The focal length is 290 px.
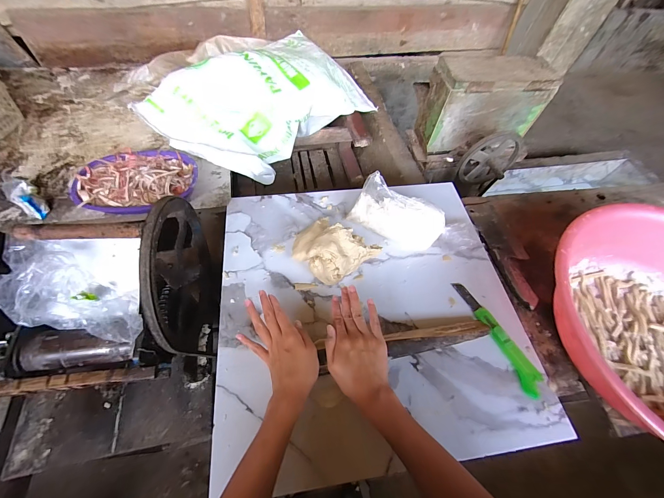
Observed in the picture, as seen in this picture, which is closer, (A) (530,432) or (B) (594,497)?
(A) (530,432)

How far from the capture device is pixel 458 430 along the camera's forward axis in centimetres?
40.6

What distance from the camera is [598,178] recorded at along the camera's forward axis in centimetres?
186.0

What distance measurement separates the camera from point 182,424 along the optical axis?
0.587 metres

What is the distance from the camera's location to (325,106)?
0.993 meters

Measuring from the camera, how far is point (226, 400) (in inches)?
16.20

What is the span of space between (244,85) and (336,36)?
71.2 cm

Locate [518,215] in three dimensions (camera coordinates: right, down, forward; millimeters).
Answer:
(402, -71, 626)

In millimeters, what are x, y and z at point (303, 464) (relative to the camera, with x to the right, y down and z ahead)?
(-36, 278, 376)

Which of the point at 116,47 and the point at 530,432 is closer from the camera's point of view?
the point at 530,432

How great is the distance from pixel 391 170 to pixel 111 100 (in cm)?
102.6

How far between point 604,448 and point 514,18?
1910 millimetres

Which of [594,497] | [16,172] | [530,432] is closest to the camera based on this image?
[530,432]

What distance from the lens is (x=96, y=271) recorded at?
1.537 ft

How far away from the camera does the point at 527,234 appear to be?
0.611 metres

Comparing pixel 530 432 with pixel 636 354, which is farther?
pixel 636 354

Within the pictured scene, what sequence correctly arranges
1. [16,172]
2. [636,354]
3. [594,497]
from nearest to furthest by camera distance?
[636,354] < [16,172] < [594,497]

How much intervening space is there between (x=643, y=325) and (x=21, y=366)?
956 mm

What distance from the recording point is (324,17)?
1.277 meters

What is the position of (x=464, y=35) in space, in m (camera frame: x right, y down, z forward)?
(0.667, -1.065, 1.462)

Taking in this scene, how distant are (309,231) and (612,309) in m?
0.552

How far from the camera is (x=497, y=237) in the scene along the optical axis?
0.594 metres

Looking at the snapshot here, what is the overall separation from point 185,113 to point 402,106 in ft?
3.773
